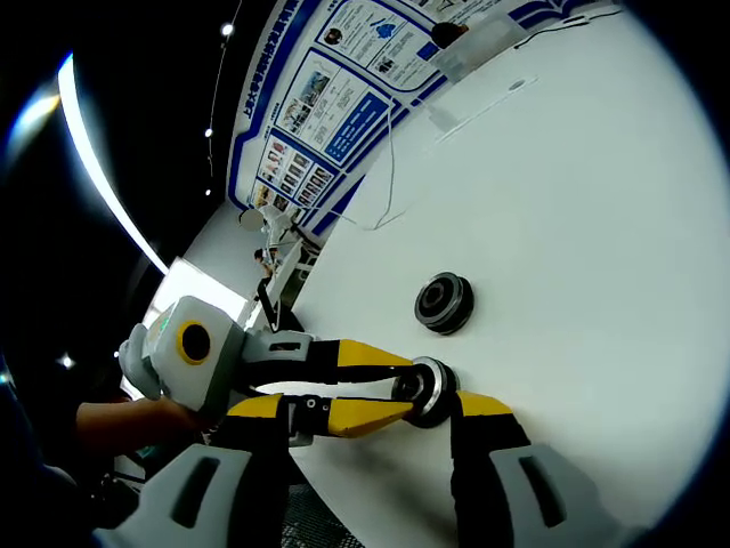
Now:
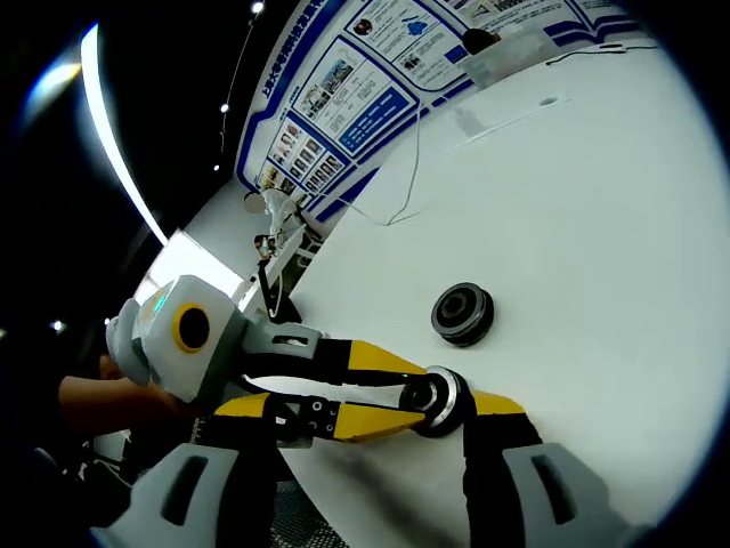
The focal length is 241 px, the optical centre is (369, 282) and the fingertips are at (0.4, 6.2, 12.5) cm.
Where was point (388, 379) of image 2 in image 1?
[377, 373]
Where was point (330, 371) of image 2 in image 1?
[321, 371]
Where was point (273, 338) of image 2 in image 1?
[269, 346]
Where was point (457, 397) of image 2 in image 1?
[442, 385]
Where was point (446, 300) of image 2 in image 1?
[426, 292]
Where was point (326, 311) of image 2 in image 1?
[325, 319]
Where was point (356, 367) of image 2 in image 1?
[344, 363]
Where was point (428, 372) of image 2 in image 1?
[414, 363]
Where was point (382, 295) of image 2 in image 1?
[372, 296]
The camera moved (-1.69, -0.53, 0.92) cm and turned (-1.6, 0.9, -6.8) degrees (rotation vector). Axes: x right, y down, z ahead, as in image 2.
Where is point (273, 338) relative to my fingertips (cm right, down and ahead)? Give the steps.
Match in image 1: (269, 346)
Lens distortion: too large to triangulate
Estimated depth ≈ 15.0 cm
Right of the camera ≈ -6.5 cm
Down from the camera ≈ 3.8 cm
From the fingertips = (right, down, depth) − fingertips = (-6.5, 3.8, 15.0) − (0.4, 6.2, 12.5) = (-6.9, -2.4, 2.5) cm
Between the fingers? no
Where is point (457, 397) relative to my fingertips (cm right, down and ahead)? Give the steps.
Match in image 1: (442, 385)
Lens distortion: too large to triangulate
Estimated depth ≈ 11.2 cm
Right of the camera ≈ 4.7 cm
Down from the camera ≈ 6.1 cm
From the fingertips = (right, down, depth) − fingertips = (4.7, 6.1, 11.2) − (0.4, 6.2, 12.5) = (4.3, -0.1, -1.3) cm
Between the fingers? maybe
